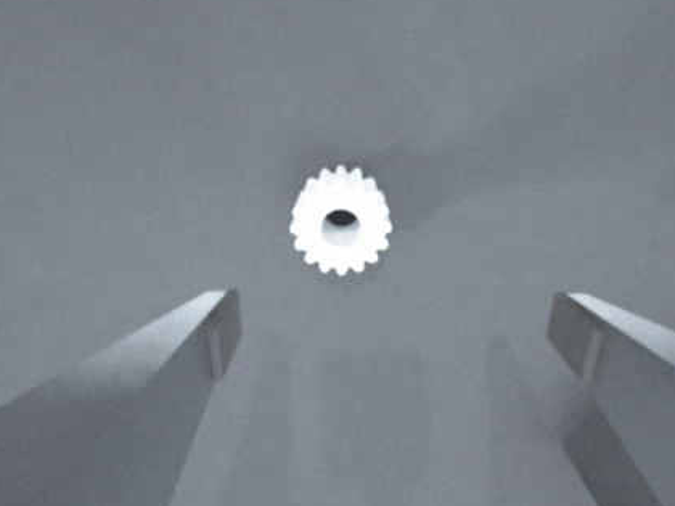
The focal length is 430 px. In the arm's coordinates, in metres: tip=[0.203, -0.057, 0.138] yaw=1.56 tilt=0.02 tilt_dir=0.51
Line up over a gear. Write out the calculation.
Gear: at (341, 238)
Where the gripper would land: (379, 237)
Gap right in the image ~ -0.013 m
Gap up in the image ~ 0.004 m
Image right, in the arm's axes = (cos(yaw), sin(yaw)) = (cos(1.56), sin(1.56)) = (0.011, 1.000)
Image up, in the arm's axes = (-sin(yaw), cos(yaw)) = (-1.000, 0.011)
Move = gap right * image right + gap up * image up = -0.013 * (0.011, 1.000) + 0.004 * (-1.000, 0.011) = (-0.004, -0.013) m
Target = tip + move = (0.203, -0.057) + (-0.004, -0.013) = (0.199, -0.070) m
Distance to move = sqrt((-0.004)**2 + (-0.013)**2) = 0.014 m
Lined up before moving (within 0.02 m)? 0.014 < 0.02, so yes
